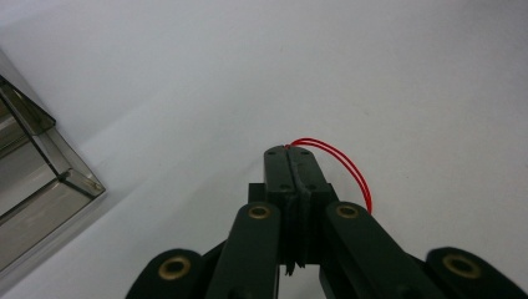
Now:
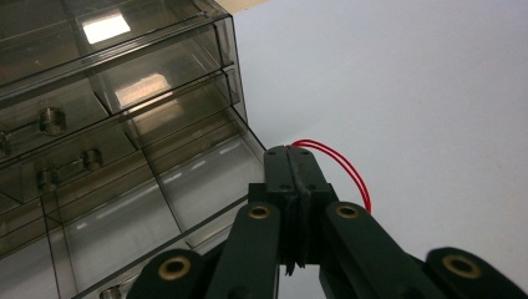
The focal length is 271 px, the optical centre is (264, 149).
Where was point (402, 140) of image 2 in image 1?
[259, 100]
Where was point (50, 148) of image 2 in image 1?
out of view
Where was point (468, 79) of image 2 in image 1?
[340, 16]
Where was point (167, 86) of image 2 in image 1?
out of view
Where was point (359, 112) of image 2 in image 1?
[208, 74]
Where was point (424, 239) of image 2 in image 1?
hidden
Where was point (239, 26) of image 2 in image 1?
out of view
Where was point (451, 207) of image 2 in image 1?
hidden
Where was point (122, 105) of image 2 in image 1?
out of view
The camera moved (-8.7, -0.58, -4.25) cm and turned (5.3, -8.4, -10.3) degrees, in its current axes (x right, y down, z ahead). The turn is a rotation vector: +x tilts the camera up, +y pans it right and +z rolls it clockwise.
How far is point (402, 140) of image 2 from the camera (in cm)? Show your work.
Match in image 1: (259, 100)
Lens distortion: small
Corrected for the turn = (259, 100) rotated by (-5.3, 8.4, 10.3) degrees = (305, 129)
Parallax in x = 305 − 402 = -97 px
Pixels from centre = 305 − 264 = 41 px
Depth = (focal length × move right − pixels from centre × move ahead) / parallax = (271 × (-8.7) − 41 × (-4.25)) / (-97) = (-2357.7 − (-174.25)) / (-97) = -2183.45 / (-97) = 22.5 cm
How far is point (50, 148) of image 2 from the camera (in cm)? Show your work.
Match in image 1: out of view, so can't triangulate
Depth ≈ 14.6 cm
